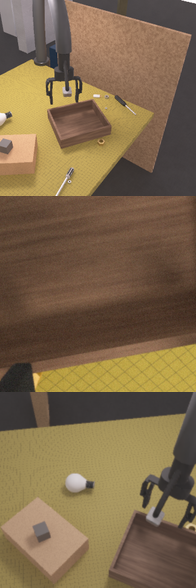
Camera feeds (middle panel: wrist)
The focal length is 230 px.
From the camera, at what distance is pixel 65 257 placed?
167 mm

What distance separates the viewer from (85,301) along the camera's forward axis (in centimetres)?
17.7

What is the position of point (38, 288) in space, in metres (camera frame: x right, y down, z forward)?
(-0.044, -0.004, 0.176)

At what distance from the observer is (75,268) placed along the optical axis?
0.17 metres

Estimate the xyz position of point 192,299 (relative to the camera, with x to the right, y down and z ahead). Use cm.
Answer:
(7.3, 0.4, 17.0)

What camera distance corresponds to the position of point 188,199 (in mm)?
148

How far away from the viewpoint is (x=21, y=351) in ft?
0.53

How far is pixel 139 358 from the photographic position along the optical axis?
19.3 cm

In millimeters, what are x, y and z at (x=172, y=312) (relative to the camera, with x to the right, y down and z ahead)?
(55, 13, 163)

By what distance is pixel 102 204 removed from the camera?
15.4cm

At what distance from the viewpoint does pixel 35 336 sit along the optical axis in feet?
0.59

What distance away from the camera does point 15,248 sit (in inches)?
6.63
